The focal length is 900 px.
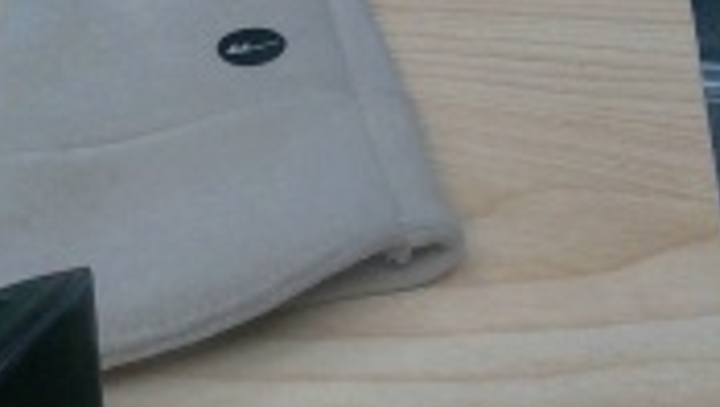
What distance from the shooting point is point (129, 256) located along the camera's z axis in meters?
0.161

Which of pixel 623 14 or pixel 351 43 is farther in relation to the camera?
pixel 623 14

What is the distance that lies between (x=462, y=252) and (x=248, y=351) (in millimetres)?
44

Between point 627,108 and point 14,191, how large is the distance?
0.430ft

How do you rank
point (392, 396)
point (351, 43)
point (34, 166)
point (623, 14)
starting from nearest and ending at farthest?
point (392, 396)
point (34, 166)
point (351, 43)
point (623, 14)

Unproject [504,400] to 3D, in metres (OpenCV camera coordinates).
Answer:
(0.023, 0.032, 0.142)

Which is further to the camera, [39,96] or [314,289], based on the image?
[39,96]

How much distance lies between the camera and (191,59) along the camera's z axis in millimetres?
196

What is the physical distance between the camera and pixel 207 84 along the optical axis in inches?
7.45

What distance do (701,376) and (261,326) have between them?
0.075 metres

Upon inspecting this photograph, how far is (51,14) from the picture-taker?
0.216 m

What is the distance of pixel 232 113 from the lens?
0.597 feet

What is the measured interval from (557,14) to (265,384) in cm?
13.0

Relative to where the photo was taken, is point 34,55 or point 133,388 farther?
point 34,55

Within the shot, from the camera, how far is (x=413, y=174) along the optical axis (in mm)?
173

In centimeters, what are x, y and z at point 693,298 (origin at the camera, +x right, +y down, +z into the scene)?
(6.0, 1.7, 15.9)

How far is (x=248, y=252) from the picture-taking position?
159 mm

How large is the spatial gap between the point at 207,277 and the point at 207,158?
28 millimetres

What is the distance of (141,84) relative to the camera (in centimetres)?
19.1

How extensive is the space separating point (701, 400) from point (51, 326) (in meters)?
0.105

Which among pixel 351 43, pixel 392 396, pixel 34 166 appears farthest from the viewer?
pixel 351 43

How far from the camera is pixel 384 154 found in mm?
175

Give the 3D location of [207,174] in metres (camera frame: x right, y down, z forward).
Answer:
(-0.029, -0.005, 0.171)
